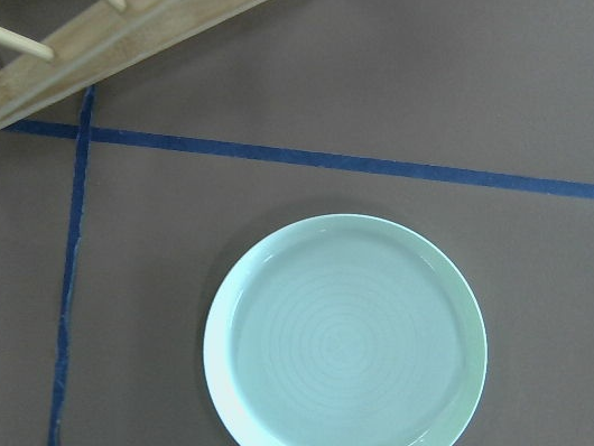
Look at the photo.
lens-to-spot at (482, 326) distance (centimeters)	34.4
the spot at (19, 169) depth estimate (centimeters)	37.6
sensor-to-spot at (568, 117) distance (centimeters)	34.2
